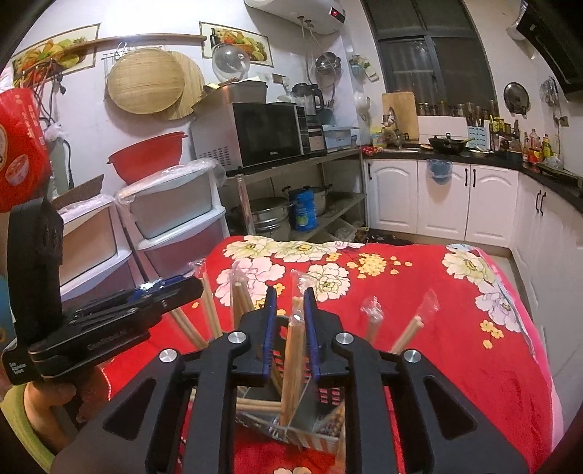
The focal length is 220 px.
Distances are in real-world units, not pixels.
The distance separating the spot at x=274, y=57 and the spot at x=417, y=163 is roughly 128 centimetres.
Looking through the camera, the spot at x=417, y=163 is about 133 centimetres away.
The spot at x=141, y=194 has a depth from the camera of 51 centimetres.
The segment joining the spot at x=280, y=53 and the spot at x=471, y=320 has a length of 185 centimetres.
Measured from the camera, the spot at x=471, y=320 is 26 centimetres away.
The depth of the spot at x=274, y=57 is 121 centimetres.
